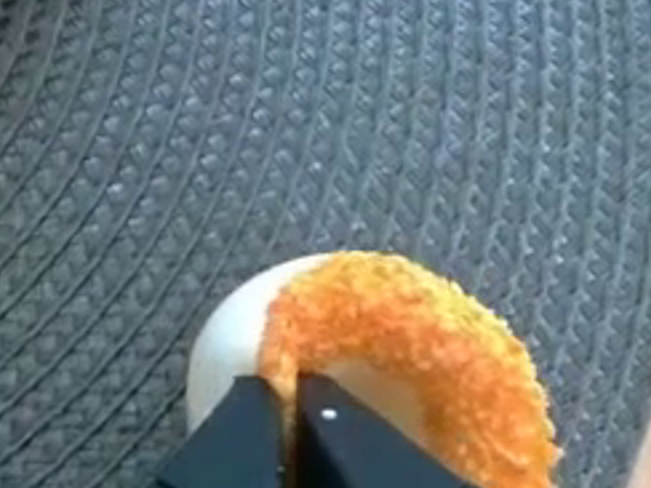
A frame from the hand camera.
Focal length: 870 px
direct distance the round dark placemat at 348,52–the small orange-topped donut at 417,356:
2.3 in.
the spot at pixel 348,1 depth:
5.8 in.
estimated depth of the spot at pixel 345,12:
5.8 in.
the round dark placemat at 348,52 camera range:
5.7 in.
